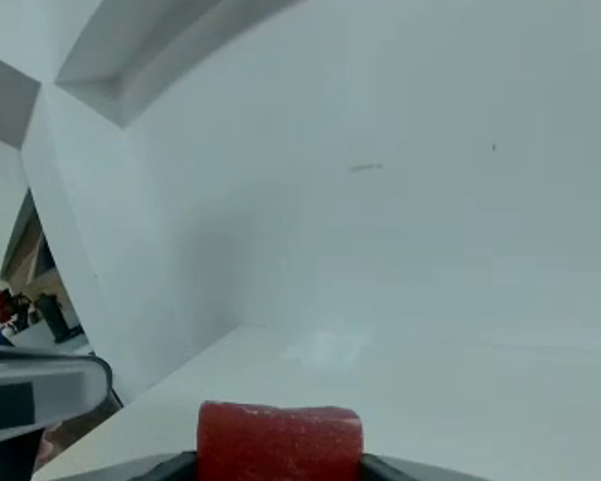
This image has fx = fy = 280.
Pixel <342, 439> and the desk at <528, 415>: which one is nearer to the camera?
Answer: pixel <342, 439>
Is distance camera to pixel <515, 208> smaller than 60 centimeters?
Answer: yes
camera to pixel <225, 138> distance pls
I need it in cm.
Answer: 50.9 centimeters
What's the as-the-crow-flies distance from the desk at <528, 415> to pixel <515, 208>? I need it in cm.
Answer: 24.9 centimeters
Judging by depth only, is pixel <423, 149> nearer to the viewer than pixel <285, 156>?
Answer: yes
